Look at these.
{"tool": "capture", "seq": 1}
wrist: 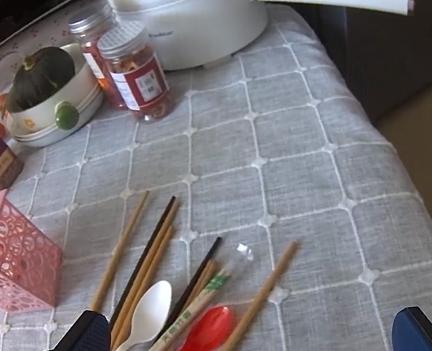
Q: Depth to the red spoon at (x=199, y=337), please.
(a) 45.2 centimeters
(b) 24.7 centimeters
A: b
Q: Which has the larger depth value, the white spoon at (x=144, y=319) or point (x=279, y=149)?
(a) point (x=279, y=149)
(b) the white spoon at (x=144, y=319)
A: a
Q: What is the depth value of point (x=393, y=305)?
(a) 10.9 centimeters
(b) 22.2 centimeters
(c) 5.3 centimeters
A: b
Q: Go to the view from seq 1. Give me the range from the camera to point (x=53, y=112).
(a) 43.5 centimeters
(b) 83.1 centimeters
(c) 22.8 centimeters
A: a
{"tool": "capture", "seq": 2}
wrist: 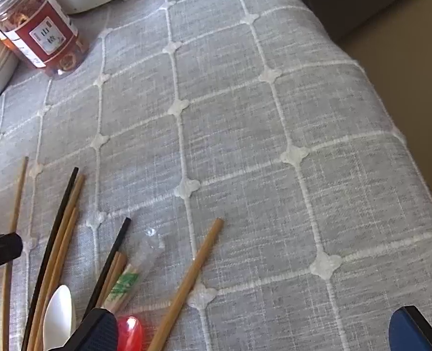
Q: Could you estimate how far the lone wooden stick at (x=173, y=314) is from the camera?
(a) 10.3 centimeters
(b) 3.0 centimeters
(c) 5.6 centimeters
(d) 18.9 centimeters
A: d
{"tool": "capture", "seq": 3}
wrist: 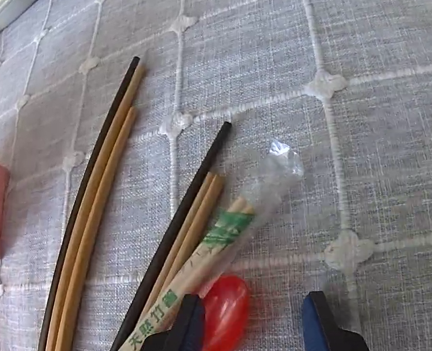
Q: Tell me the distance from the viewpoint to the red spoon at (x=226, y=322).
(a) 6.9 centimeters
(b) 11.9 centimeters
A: b
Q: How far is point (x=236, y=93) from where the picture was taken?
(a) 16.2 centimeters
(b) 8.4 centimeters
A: a
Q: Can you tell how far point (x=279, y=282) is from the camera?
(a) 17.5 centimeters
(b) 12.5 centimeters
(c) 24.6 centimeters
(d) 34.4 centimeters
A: b
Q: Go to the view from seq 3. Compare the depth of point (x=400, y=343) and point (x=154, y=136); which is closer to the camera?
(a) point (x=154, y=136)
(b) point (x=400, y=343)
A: b
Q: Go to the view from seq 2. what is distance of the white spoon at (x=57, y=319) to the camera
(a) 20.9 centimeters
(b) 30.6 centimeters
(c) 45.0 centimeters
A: a
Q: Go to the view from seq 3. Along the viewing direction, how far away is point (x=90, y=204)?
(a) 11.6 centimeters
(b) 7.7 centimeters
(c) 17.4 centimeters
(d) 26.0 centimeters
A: c
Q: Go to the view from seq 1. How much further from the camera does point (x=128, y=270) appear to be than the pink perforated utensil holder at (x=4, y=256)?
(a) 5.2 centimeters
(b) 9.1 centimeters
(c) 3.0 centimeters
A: a
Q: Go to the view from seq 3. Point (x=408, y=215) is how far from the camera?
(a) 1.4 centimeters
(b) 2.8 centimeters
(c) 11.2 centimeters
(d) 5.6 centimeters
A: c
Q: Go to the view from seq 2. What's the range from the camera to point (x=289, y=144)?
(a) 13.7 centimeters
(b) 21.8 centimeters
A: b
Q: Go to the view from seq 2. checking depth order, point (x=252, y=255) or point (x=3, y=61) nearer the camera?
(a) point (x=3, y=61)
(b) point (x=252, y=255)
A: b
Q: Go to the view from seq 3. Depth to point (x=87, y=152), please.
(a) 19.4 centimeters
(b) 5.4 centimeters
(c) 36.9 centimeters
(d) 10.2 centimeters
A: a
